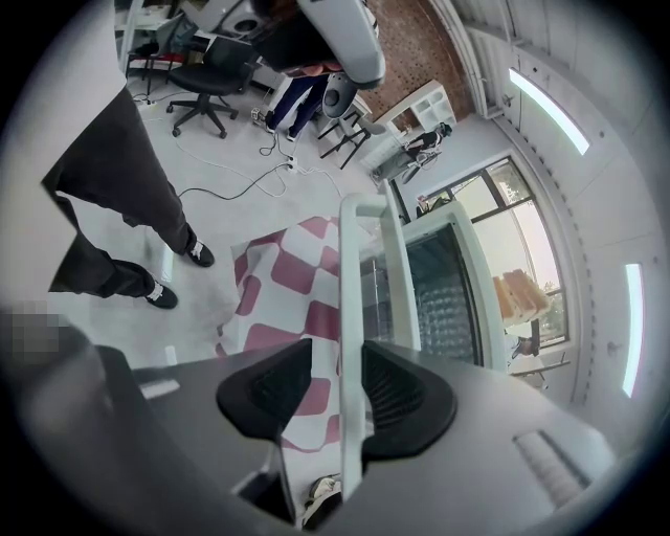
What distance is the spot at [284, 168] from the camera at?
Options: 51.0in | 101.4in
51.0in
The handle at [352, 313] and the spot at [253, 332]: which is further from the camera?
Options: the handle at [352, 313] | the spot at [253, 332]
the spot at [253, 332]
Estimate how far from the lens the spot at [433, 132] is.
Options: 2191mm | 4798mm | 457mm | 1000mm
2191mm
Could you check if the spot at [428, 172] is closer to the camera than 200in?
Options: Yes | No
Yes
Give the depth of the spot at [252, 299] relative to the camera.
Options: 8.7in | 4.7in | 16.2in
8.7in
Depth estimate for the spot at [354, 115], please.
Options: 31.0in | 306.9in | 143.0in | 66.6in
66.6in
